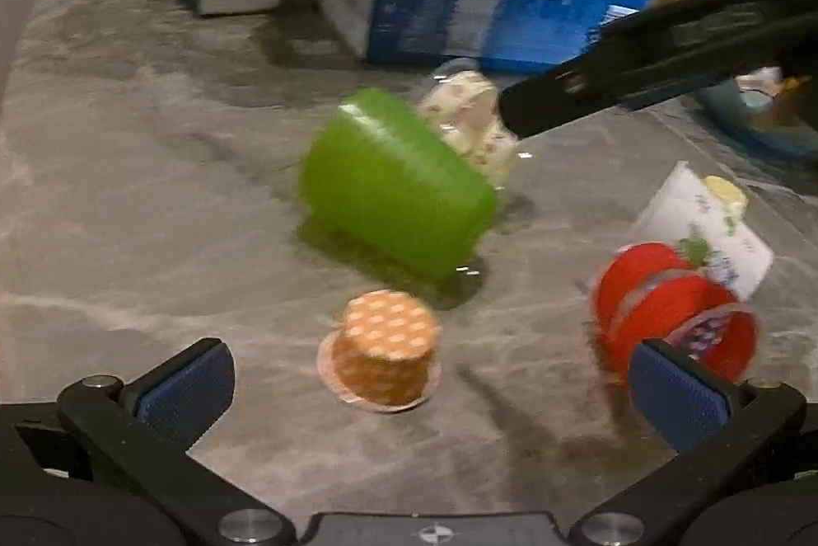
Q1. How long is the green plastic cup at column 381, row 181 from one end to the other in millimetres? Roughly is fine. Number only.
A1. 91

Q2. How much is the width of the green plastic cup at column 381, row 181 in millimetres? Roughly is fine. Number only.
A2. 64

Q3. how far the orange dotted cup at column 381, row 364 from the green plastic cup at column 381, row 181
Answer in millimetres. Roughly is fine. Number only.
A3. 91

